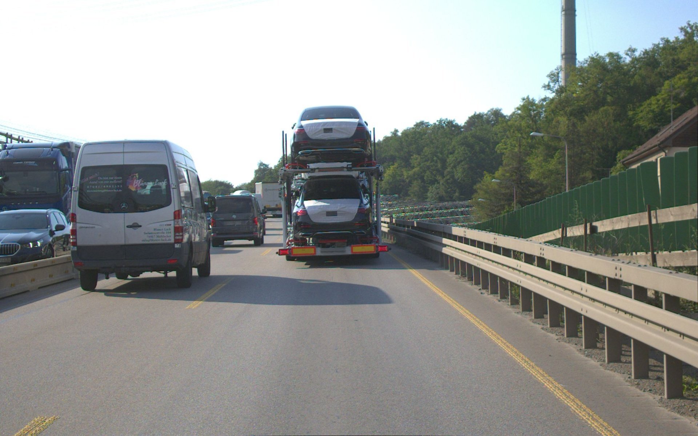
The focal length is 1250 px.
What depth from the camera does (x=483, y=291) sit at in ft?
65.7

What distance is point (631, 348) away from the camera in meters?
11.7

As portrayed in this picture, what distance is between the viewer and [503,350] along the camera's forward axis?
12.5 m

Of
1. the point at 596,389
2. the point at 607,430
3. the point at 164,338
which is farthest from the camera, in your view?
the point at 164,338

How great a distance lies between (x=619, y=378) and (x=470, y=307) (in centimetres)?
666

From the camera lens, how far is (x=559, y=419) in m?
8.61

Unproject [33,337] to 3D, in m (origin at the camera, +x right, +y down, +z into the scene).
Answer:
(-3.55, 1.40, 14.13)

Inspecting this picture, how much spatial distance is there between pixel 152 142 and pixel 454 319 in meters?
7.51

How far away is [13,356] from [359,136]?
54.2 feet

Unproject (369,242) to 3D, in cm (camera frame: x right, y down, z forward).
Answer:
(55, 70, 3035)

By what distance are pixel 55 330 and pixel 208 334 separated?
209cm

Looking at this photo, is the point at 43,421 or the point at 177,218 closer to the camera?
the point at 43,421

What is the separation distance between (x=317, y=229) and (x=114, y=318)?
11.9 metres

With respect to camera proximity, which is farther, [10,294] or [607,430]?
[10,294]

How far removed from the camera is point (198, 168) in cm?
2352

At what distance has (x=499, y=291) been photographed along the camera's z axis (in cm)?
1944

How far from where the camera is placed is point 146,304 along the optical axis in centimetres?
1859

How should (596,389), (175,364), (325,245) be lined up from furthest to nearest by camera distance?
(325,245)
(175,364)
(596,389)

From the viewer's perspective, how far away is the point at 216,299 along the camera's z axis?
62.8ft

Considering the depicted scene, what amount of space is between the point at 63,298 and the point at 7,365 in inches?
340

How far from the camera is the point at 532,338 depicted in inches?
531

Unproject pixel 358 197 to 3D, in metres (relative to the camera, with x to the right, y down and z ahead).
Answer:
(0.26, -0.36, 28.16)

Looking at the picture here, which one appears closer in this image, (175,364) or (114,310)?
(175,364)
